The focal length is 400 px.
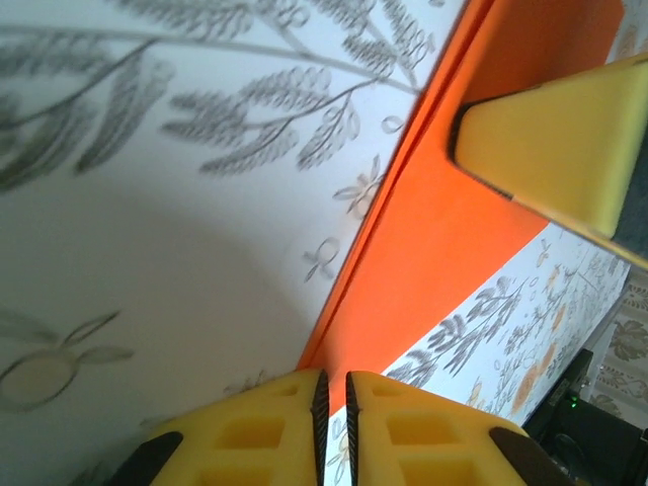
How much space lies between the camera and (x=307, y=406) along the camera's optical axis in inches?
2.83

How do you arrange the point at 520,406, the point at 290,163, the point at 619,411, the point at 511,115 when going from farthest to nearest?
the point at 619,411
the point at 520,406
the point at 511,115
the point at 290,163

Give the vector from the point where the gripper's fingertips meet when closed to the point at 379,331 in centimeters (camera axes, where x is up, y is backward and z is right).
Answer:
(1.0, -1.4, 1.2)

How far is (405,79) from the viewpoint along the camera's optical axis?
84mm

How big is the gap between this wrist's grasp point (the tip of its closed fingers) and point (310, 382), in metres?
0.01

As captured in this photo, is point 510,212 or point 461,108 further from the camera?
point 510,212

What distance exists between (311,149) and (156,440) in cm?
5.5

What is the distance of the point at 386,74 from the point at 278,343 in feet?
0.19

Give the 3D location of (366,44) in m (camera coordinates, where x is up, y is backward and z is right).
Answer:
(0.037, -0.073, 0.007)

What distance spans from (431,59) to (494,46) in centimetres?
2.7

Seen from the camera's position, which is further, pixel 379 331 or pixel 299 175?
pixel 379 331

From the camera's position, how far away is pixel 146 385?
0.06 meters

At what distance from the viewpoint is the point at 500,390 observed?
0.22 metres

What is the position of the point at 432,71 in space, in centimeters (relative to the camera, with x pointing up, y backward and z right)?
(3.9, -9.0, 2.4)

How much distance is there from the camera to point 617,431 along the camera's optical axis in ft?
1.07

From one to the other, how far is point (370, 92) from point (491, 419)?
2.51 inches

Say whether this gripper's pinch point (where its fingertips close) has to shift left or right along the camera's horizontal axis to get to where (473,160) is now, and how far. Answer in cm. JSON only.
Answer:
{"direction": "right", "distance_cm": 3.5}

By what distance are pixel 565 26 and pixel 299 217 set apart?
0.399 feet

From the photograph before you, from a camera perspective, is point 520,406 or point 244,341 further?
point 520,406

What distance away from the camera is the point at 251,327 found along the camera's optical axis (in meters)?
0.07

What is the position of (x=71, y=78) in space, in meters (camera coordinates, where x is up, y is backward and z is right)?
(0.019, -0.044, -0.029)

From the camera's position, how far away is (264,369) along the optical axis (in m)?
0.08

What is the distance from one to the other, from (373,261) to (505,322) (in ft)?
0.41

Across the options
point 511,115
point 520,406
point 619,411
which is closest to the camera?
point 511,115

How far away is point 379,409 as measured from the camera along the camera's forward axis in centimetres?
7.0

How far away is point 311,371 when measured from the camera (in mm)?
88

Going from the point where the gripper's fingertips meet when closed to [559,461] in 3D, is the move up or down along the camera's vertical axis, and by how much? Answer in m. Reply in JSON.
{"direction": "down", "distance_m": 0.158}
